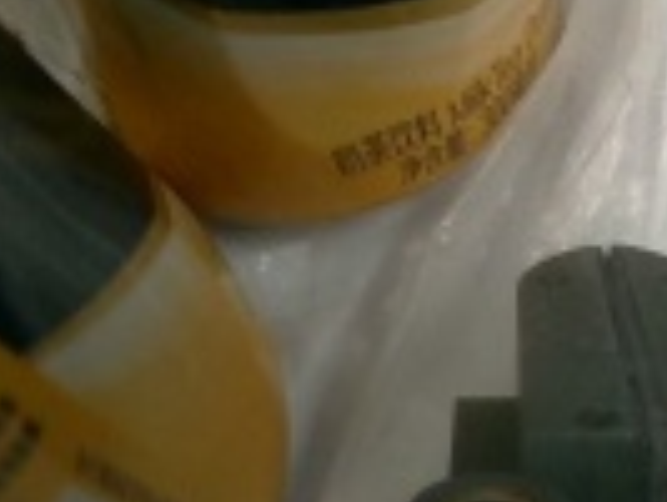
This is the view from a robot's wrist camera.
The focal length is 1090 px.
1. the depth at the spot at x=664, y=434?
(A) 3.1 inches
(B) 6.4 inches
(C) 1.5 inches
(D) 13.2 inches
(A) 3.1 inches
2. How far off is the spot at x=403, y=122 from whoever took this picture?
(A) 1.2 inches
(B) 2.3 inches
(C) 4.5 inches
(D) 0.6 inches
(C) 4.5 inches
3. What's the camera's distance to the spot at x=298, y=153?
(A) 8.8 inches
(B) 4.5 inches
(B) 4.5 inches
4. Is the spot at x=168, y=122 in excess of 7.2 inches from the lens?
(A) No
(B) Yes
(A) No
